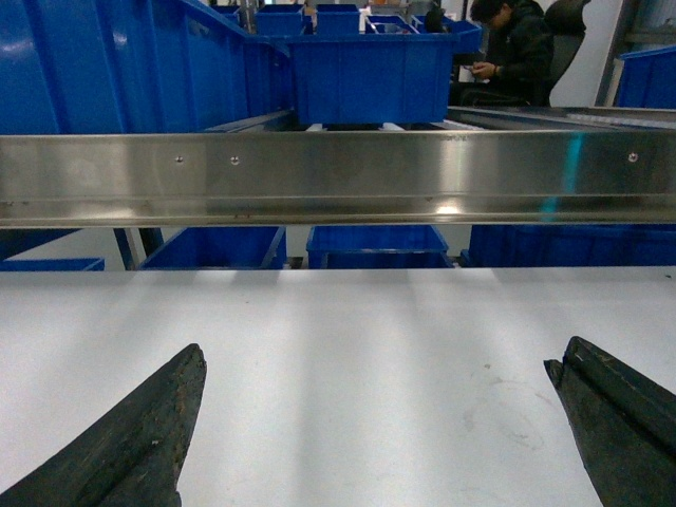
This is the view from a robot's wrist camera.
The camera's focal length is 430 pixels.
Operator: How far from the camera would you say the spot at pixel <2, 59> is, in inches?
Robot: 16.0 inches.
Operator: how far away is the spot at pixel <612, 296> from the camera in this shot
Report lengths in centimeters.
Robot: 50.1 centimeters.
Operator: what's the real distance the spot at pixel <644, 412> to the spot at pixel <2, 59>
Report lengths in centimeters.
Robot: 55.3 centimeters.
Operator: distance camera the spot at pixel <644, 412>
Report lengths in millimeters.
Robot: 77 millimeters.
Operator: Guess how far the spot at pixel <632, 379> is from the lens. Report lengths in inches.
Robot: 3.2 inches.
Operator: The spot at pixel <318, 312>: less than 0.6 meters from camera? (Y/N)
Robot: Y.
